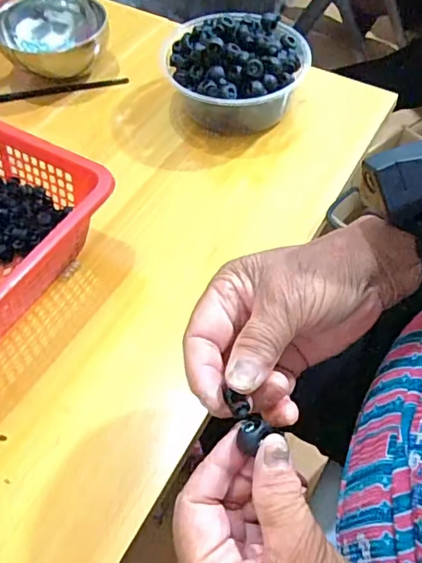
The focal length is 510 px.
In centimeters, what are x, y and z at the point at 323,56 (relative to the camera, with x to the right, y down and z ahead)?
(35.9, -69.9, 155.9)

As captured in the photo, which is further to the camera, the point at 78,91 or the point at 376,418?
the point at 78,91

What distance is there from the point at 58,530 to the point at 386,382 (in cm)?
22.0

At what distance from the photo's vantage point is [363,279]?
272 mm

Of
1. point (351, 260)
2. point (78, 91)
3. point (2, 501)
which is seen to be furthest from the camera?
point (78, 91)

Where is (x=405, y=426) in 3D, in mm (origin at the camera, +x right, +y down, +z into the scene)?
(104, 77, 260)

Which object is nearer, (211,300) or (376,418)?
(211,300)

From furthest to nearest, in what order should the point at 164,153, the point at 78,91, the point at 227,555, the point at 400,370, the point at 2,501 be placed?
the point at 78,91
the point at 164,153
the point at 2,501
the point at 400,370
the point at 227,555

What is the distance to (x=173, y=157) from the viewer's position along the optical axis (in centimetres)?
50.3

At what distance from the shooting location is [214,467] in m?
0.249

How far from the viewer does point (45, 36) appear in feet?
1.859

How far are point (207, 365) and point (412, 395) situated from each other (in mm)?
114

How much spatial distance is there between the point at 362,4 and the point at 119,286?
129.6 cm

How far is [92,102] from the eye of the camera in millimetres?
551

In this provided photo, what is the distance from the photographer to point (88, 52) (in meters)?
0.539

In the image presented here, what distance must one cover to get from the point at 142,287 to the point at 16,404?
122mm

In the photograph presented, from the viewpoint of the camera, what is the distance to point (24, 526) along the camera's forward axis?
0.333m

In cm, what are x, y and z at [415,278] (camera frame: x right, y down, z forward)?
(12.1, -0.2, 28.8)

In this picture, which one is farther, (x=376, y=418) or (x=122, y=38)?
(x=122, y=38)

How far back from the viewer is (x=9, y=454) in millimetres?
359

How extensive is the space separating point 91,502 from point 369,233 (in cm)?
23.9

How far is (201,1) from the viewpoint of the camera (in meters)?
1.094

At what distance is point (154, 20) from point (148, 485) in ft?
1.721
